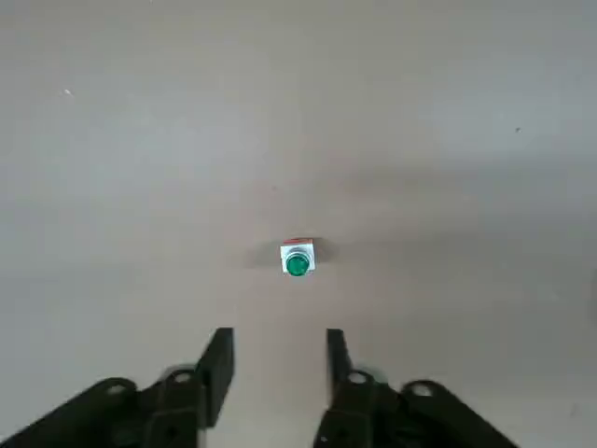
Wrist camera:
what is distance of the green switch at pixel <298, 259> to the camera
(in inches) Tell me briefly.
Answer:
Somewhere near 15 in.
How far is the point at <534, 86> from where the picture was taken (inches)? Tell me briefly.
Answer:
The camera is 16 in from the point at <534, 86>.
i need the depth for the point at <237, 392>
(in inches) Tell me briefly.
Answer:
Maybe 19 in.
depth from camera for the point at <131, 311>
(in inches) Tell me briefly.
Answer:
Its depth is about 19 in.
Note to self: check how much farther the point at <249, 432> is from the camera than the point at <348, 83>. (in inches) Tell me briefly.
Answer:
Approximately 3 in.
